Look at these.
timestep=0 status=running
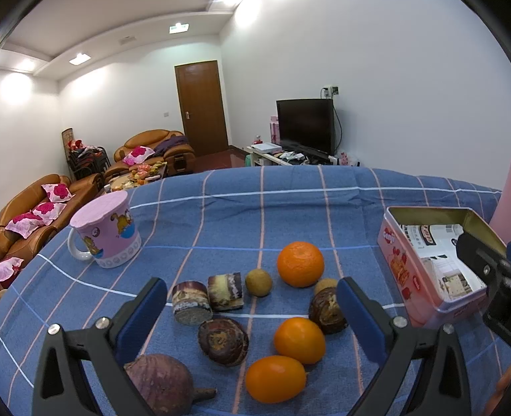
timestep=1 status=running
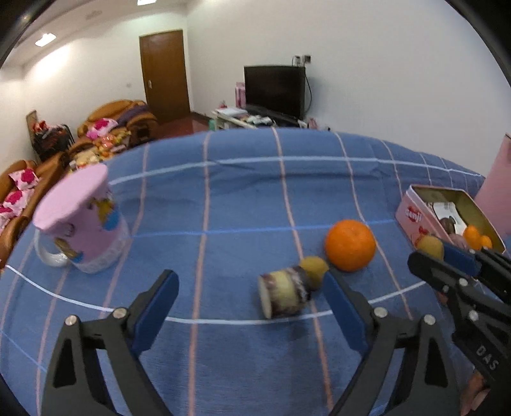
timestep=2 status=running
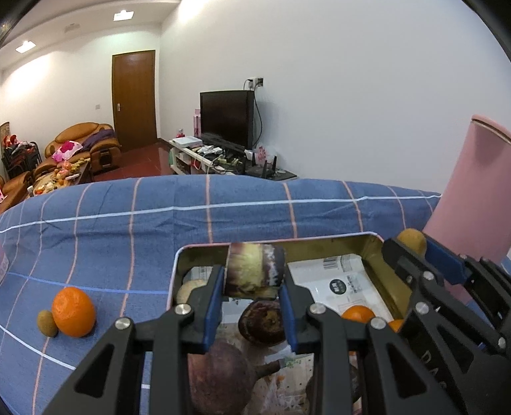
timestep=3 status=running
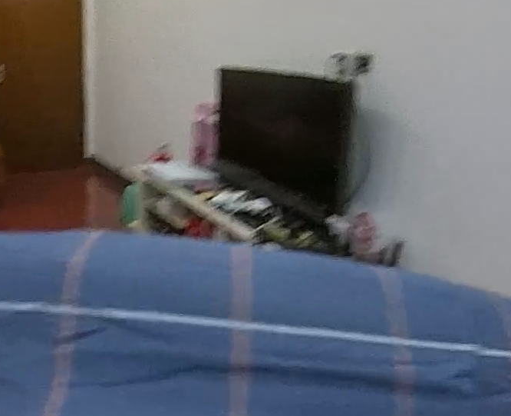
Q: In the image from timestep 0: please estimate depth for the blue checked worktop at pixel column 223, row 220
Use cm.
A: The camera is 29.3 cm from the blue checked worktop at pixel column 223, row 220.
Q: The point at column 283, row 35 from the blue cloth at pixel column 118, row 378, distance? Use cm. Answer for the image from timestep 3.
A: 191.9 cm or so.
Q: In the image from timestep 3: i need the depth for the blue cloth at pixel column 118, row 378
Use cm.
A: 21.6 cm.
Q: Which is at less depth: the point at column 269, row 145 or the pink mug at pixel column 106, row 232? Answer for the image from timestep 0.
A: The pink mug at pixel column 106, row 232 is nearer.
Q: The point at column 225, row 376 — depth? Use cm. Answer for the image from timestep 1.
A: That's 9.8 cm.
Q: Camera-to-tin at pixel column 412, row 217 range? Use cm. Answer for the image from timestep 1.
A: Maybe 17.6 cm.
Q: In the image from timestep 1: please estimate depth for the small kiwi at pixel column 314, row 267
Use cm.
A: The depth is 14.1 cm.
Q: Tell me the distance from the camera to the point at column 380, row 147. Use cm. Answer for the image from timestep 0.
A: The camera is 114.8 cm from the point at column 380, row 147.
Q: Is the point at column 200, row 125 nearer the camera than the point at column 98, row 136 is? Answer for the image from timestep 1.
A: no
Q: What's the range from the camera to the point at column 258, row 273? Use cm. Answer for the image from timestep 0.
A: Estimated at 18.4 cm.
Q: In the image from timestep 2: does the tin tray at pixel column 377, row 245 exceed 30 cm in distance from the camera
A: no
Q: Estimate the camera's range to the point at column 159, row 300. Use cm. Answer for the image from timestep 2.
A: 15.9 cm from the camera.
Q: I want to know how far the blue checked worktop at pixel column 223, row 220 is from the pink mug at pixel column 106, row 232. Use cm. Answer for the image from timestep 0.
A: About 16.9 cm.
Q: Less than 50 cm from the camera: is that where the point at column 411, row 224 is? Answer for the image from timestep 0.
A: yes
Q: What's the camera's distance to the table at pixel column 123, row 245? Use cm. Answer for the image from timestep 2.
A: That's 18.8 cm.
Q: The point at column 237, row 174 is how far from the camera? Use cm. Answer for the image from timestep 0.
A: The depth is 31.6 cm.
